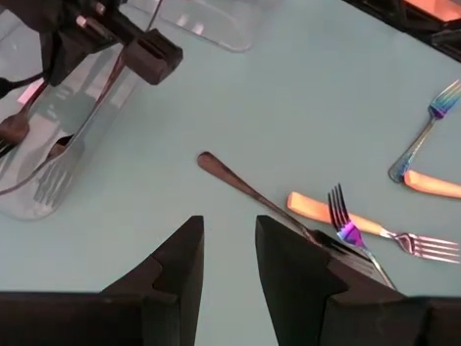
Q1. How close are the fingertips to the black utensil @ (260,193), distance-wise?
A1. about 23.7 centimetres

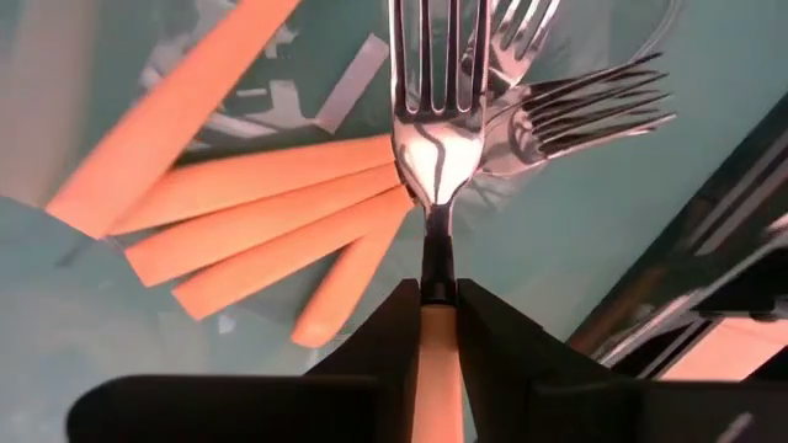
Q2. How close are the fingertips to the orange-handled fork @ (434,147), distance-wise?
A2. about 4.0 centimetres

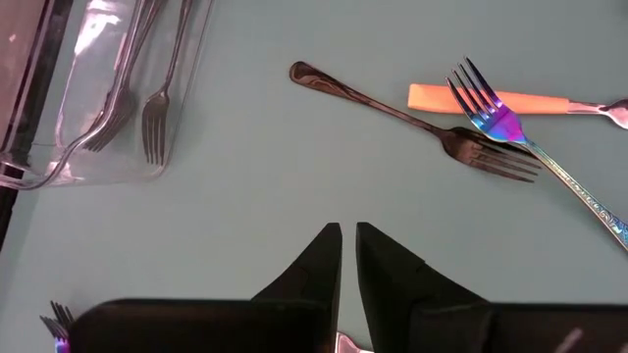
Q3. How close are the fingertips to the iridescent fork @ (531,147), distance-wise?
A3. about 18.6 centimetres

